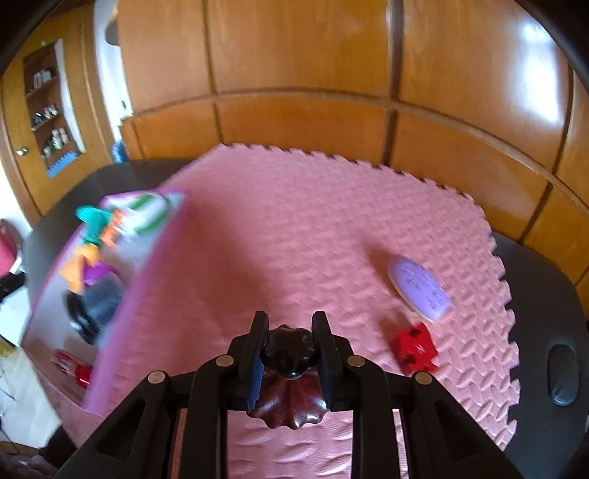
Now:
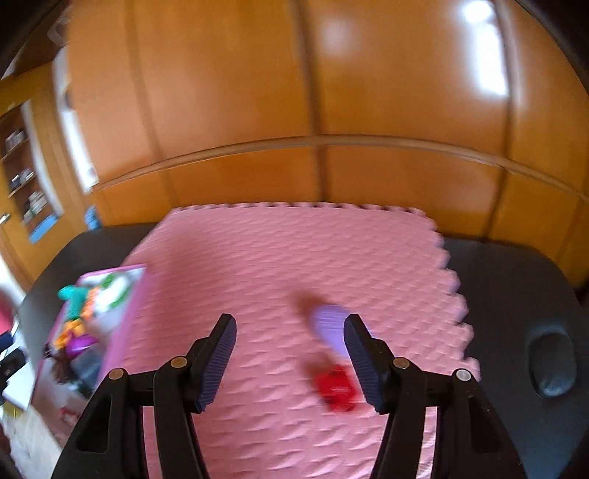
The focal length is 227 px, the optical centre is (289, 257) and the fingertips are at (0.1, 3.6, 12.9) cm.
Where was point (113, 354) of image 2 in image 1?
[136, 289]
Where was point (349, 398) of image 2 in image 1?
[428, 359]
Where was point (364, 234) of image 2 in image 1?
[425, 204]
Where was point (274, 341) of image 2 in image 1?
[345, 289]
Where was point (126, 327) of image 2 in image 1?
[156, 257]
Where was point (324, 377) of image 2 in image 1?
[402, 334]
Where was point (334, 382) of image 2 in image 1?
[414, 340]
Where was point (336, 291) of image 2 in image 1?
[405, 249]
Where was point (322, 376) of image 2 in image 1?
[399, 334]
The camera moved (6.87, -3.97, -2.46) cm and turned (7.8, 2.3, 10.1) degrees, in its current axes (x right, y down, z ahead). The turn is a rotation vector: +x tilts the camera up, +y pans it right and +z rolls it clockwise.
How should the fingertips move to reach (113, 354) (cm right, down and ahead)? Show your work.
In image 1: (136, 289)
Lens distortion: too large to triangulate
Estimated depth ~ 19.8 cm
Right of the camera ~ -21.7 cm
Down from the camera ~ 12.0 cm
From the fingertips = (right, down, depth) - fingertips = (-21.7, 12.0, 19.8) - (0.1, 3.6, 12.9) = (-21.8, 8.4, 6.9) cm
Is that point where the fingertips would close? no
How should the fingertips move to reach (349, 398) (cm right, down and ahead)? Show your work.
In image 1: (428, 359)
Lens distortion: too large to triangulate
Estimated depth ~ 16.4 cm
Right of the camera ~ 5.2 cm
Down from the camera ~ 12.1 cm
From the fingertips = (right, down, depth) - fingertips = (5.2, 12.1, 16.4) - (0.1, 3.6, 12.9) = (5.1, 8.5, 3.5) cm
Is that point where the fingertips would close? no
